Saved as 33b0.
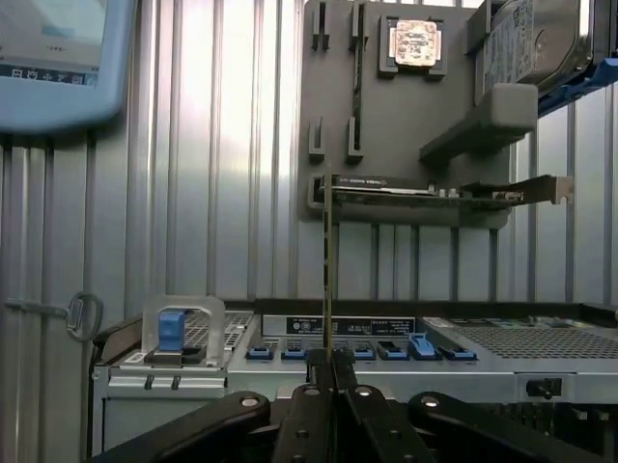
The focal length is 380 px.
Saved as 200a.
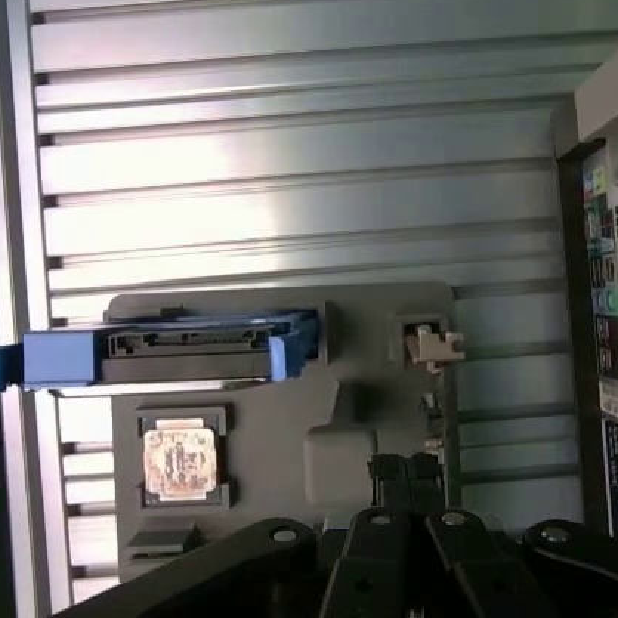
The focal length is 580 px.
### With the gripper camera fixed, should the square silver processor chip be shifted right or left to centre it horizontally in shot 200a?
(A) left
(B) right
(B) right

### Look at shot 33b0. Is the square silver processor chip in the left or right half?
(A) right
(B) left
(A) right

